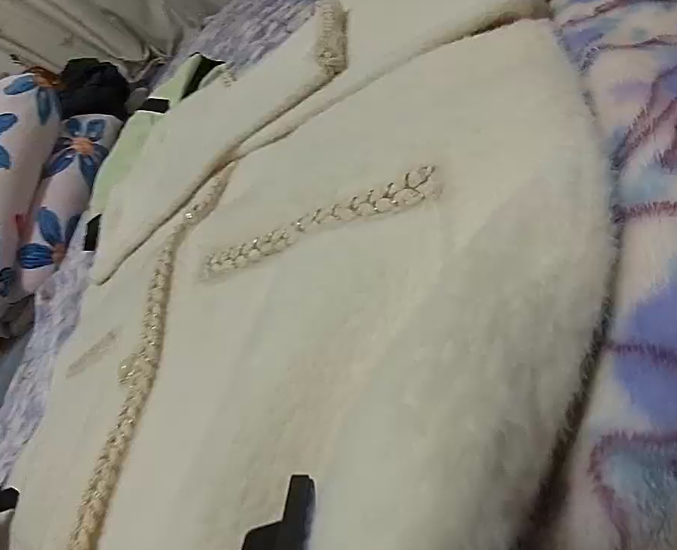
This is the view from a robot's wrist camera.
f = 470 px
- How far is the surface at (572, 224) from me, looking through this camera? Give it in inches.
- Its depth is about 4.3 inches.
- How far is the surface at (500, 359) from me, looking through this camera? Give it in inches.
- Its depth is about 3.5 inches.
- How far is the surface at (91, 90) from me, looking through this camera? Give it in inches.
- Its depth is about 47.6 inches.
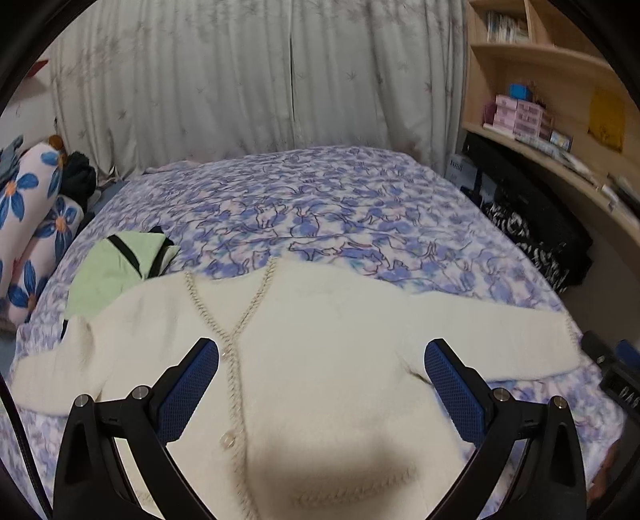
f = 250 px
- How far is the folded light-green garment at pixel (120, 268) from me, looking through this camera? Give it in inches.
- Its depth is about 17.2 inches.
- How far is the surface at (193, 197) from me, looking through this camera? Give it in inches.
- Its depth is about 28.9 inches.
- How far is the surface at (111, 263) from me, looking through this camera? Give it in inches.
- Its depth is about 17.1 inches.
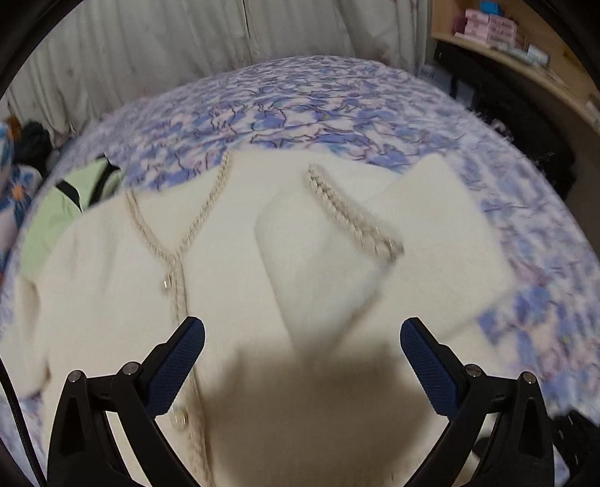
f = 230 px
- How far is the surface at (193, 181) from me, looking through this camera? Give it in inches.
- Its depth is about 11.1 inches.
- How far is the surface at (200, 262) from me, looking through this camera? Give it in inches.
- Its depth is about 7.8 inches.
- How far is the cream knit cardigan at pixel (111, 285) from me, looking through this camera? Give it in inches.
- Its depth is about 7.3 inches.
